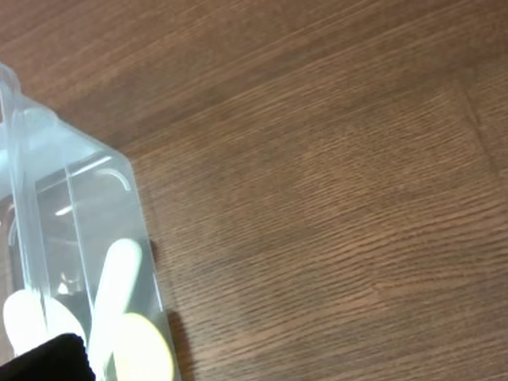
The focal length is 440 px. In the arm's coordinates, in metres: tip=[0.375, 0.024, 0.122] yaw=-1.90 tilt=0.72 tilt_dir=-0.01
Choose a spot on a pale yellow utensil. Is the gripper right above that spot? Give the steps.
Pale yellow utensil: at (139, 351)
Spot straight below the gripper: (371, 329)
Gap right in the picture ≈ -0.123 m
Gap up in the picture ≈ -0.014 m
Picture right, in the arm's axes = (cos(yaw), sin(yaw)) = (cos(-1.90), sin(-1.90)) = (-0.323, -0.946)
Picture up, in the arm's axes = (-sin(yaw), cos(yaw)) = (0.946, -0.323)
Move = gap right × picture right + gap up × picture up = -0.123 × (-0.323, -0.946) + (-0.014) × (0.946, -0.323) = (0.026, 0.121) m
Target = tip + move = (0.375, 0.024) + (0.026, 0.121) = (0.401, 0.145) m
Length of the move = √(0.026² + 0.121²) = 0.124 m
Lined up (within 0.02 m)? 0.124 ≥ 0.02, so no
